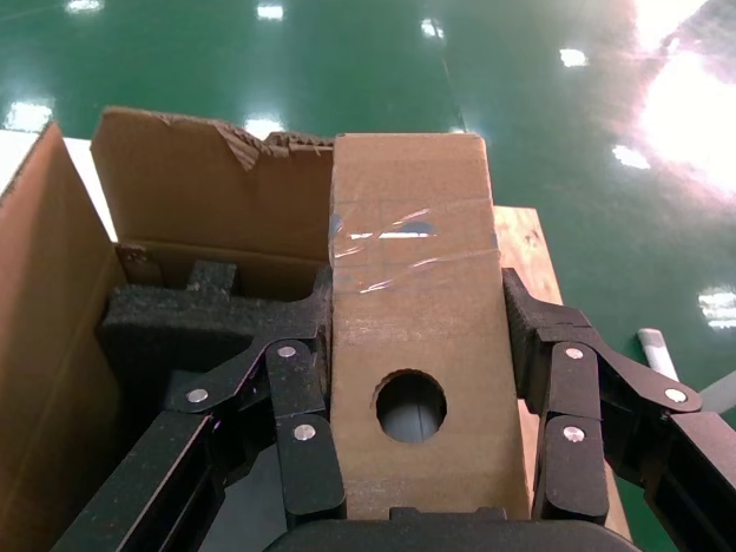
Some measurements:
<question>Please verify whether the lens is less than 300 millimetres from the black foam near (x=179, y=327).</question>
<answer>No.</answer>
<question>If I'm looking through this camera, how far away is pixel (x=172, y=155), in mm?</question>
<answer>Approx. 421 millimetres.</answer>
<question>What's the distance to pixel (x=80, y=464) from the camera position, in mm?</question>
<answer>Approx. 455 millimetres.</answer>
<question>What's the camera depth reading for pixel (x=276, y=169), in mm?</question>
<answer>Approx. 436 millimetres.</answer>
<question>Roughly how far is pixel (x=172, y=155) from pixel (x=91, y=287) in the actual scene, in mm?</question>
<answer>Approx. 139 millimetres.</answer>
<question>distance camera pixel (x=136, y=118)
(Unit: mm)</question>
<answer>Approx. 394 millimetres.</answer>
